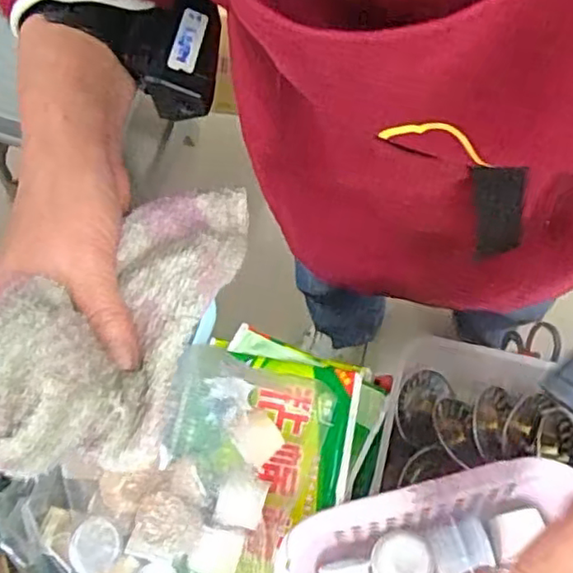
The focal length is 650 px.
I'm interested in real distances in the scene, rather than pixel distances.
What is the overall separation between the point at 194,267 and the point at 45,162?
3.34 inches

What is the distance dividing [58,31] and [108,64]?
27 millimetres

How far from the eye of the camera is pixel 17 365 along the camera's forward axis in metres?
0.259

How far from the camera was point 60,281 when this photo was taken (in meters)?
0.291

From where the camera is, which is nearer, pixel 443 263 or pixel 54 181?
pixel 54 181

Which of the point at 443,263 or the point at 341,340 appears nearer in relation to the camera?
the point at 443,263

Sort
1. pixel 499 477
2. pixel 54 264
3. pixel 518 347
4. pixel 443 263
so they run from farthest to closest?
pixel 518 347
pixel 443 263
pixel 499 477
pixel 54 264

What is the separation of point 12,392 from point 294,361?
32.1 cm

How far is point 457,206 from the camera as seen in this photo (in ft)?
1.283

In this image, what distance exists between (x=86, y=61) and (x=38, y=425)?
0.565 feet

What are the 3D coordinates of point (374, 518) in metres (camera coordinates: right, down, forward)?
(0.060, 0.159, 0.448)

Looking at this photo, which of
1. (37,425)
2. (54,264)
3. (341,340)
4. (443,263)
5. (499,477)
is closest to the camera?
(37,425)

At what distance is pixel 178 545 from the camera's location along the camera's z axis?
0.476m

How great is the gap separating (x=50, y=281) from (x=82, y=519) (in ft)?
0.874

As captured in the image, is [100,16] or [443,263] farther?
[443,263]

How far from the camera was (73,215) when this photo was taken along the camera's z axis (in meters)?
0.297

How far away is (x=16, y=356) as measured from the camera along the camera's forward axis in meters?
0.259

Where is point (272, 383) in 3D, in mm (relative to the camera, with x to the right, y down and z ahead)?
(-12, 81, 544)

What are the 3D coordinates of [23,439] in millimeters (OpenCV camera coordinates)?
(-102, 59, 251)

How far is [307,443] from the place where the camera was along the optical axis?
21.04 inches

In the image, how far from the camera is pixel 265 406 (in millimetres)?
539

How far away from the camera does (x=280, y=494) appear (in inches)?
20.51

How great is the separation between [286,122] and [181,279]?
6.42 inches
